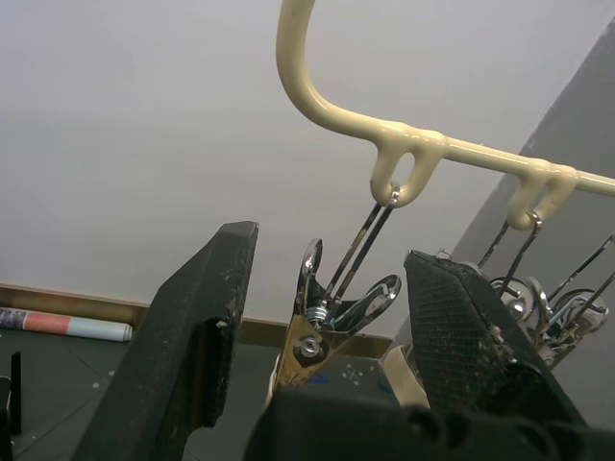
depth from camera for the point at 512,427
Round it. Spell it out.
five centimetres

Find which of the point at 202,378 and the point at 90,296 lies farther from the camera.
the point at 90,296

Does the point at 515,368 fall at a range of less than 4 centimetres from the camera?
nope

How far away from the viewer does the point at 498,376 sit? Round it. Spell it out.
six centimetres

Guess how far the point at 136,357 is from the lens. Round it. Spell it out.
six centimetres

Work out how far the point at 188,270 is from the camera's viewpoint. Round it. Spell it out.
eight centimetres

